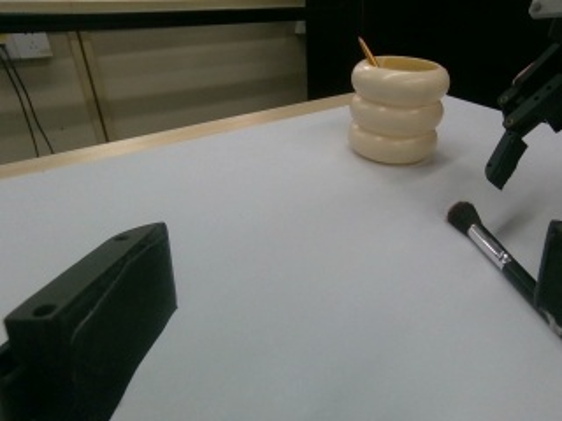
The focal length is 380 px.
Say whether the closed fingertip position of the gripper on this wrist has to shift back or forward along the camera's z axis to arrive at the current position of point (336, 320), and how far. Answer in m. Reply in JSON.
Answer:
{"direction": "forward", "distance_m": 0.117}

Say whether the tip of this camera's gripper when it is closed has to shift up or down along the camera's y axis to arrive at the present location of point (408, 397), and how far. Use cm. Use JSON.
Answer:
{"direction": "down", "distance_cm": 8.6}

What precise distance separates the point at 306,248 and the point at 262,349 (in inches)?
3.78

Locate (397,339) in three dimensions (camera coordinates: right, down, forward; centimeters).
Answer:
(6.8, 7.5, 21.5)

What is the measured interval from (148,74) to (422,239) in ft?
4.77

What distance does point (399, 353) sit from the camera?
0.21 metres

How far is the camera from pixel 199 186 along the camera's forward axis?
14.72 inches

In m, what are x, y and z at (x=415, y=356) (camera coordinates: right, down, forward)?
(0.075, 0.081, 0.205)

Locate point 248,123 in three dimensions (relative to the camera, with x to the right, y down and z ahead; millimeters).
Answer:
(-48, -132, 585)

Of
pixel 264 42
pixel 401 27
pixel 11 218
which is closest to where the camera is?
pixel 11 218

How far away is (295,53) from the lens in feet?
6.04

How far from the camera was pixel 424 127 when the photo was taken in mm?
386

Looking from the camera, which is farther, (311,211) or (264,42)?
(264,42)

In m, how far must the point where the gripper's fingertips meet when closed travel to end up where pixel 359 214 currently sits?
0.22

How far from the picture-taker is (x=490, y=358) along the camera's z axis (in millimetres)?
201

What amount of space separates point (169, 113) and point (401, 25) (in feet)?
3.18

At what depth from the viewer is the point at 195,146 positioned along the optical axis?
457mm

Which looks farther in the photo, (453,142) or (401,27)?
(401,27)

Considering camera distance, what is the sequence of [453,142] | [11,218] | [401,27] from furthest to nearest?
1. [401,27]
2. [453,142]
3. [11,218]

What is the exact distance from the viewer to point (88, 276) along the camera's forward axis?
6.6 cm

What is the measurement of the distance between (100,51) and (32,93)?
0.851 feet

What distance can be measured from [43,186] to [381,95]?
33.6cm

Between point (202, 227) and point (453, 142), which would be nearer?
point (202, 227)

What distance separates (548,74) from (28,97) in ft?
4.78

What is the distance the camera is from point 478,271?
0.858 ft

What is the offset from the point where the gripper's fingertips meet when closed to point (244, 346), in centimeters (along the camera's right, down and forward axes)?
(-4.0, 6.8, 10.3)

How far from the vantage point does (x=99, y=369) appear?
0.210 feet
